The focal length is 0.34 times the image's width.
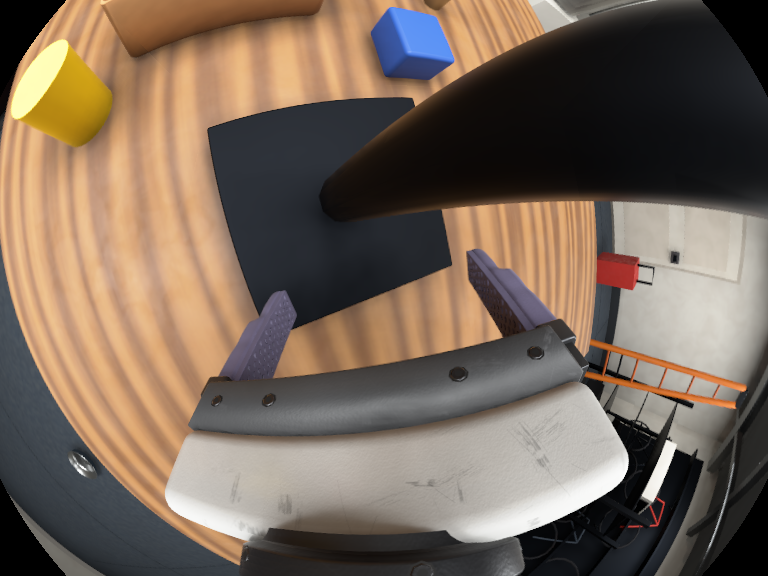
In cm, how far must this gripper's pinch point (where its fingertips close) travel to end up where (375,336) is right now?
11.1

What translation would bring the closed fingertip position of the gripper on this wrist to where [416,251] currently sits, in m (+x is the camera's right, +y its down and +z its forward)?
(0.033, -0.030, 0.072)

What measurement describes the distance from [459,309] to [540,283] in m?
0.186

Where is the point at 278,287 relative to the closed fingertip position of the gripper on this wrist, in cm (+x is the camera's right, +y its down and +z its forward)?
(-7.3, 0.2, 2.7)

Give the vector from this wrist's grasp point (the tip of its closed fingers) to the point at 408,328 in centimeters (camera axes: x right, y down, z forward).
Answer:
(3.0, 4.4, 11.4)

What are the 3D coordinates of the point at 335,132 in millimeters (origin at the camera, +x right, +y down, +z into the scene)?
(-38, -122, 174)

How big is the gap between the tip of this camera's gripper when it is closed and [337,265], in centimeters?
5.6

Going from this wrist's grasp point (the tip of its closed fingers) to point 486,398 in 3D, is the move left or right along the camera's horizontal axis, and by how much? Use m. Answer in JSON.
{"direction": "right", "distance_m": 0.027}

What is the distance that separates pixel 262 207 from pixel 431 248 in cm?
14.8

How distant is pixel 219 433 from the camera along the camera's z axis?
53 mm

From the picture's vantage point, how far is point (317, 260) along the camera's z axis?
0.189 meters

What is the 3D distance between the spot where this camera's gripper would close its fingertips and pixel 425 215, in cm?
10.3

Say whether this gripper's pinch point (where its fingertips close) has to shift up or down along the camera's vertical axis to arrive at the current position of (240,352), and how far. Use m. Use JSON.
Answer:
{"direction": "down", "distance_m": 0.031}

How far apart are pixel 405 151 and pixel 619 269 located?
3.372 meters

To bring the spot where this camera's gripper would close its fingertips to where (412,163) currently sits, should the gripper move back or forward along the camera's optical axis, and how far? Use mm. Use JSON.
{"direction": "back", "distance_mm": 82}

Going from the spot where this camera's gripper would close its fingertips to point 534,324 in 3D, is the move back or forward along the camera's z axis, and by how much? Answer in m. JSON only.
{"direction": "back", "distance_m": 0.073}

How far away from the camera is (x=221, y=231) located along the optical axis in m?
0.174

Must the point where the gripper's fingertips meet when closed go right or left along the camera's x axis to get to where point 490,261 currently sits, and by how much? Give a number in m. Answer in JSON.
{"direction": "right", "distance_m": 0.060}

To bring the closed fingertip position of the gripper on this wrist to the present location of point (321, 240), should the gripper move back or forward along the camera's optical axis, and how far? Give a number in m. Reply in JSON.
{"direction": "forward", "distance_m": 0.035}

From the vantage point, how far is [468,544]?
0.025 m
